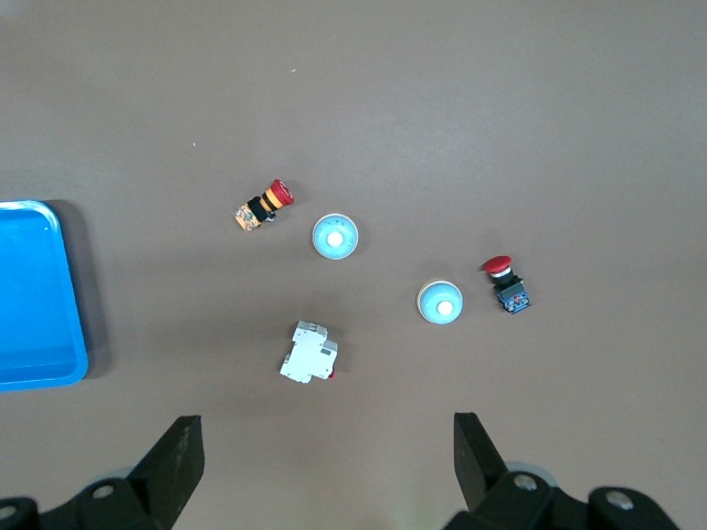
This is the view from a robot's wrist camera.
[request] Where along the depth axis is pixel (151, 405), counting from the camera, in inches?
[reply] 25.3 inches
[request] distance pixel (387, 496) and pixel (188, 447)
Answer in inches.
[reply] 24.8 inches
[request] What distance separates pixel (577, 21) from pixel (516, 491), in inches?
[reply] 25.4 inches
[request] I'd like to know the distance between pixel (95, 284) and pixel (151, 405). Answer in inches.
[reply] 7.9 inches
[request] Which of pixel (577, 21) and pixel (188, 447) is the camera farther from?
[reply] pixel (577, 21)
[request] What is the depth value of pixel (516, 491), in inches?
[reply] 4.0 inches
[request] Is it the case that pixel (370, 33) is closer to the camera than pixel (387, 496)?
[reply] yes
